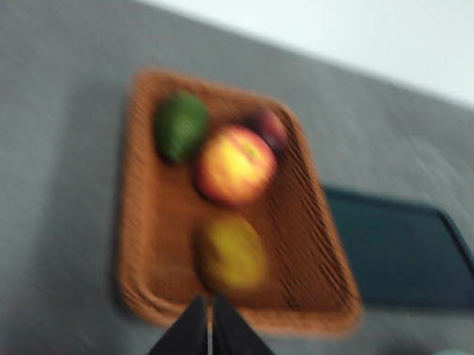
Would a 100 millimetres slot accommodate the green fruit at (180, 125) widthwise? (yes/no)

yes

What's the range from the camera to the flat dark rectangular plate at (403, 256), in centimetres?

I'd estimate 49.7 centimetres.

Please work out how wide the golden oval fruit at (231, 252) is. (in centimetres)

Approximately 5.7 centimetres.

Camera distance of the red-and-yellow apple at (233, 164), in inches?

The red-and-yellow apple at (233, 164) sits about 15.0 inches away.

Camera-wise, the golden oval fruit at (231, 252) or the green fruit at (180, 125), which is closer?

That would be the golden oval fruit.

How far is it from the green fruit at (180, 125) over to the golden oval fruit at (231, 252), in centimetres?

About 14.2 centimetres, straight-line.

